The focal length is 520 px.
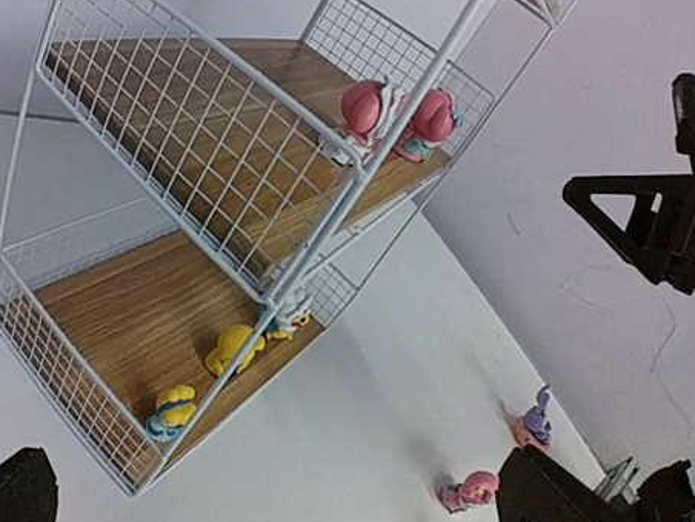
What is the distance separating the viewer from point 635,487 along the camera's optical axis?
0.725 metres

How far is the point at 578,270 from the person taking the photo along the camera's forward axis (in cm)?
81.5

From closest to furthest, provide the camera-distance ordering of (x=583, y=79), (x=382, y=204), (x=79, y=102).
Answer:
1. (x=79, y=102)
2. (x=382, y=204)
3. (x=583, y=79)

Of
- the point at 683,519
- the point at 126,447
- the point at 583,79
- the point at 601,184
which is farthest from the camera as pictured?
the point at 583,79

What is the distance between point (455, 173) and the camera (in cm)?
98.1

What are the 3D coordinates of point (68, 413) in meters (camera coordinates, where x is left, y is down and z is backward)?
(0.215, 0.125, -0.359)

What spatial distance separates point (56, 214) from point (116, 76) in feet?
0.948

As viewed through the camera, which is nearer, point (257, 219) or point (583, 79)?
point (257, 219)

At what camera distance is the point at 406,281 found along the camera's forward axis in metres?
0.781

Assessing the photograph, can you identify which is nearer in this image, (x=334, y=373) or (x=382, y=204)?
(x=382, y=204)

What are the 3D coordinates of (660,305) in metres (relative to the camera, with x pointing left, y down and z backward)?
(-0.489, 0.077, -0.719)

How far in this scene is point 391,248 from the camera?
32.51 inches

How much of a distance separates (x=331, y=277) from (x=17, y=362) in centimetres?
40.7

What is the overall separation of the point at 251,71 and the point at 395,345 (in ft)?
1.678

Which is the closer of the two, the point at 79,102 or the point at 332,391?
the point at 79,102

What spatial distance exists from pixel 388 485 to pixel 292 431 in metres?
0.114

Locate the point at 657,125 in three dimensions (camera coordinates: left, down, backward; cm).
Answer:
(-49.4, -19.8, -71.0)

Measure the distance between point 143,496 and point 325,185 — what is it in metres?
0.271

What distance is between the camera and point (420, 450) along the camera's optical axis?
0.552m

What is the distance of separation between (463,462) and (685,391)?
0.403m

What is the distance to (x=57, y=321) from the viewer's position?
0.399m

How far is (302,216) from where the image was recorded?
0.268m

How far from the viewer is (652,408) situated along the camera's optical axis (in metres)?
0.719
